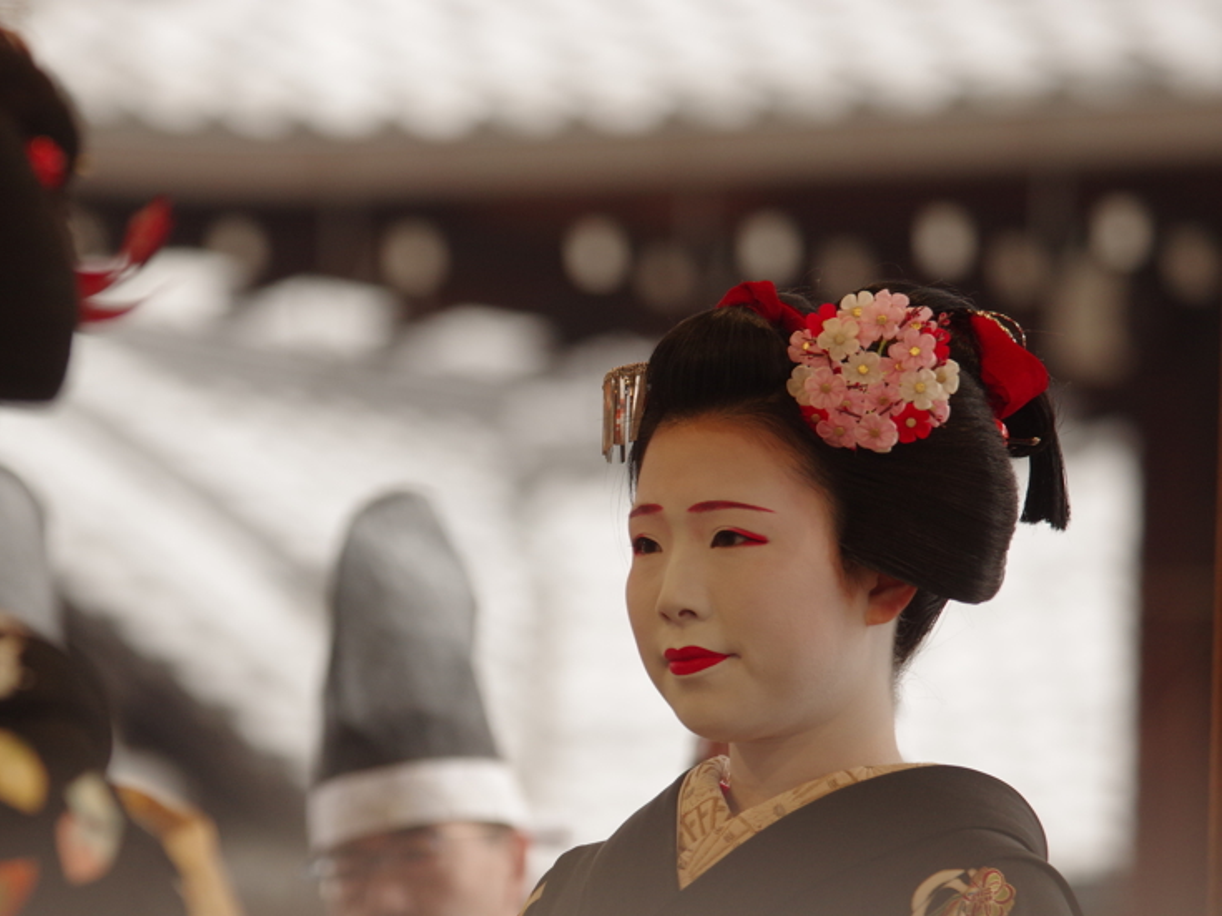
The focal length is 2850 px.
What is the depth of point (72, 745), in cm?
142.9
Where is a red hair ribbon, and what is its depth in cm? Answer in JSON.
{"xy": [125, 261], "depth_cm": 154.7}
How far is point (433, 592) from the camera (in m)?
2.071
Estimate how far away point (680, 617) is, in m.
1.399
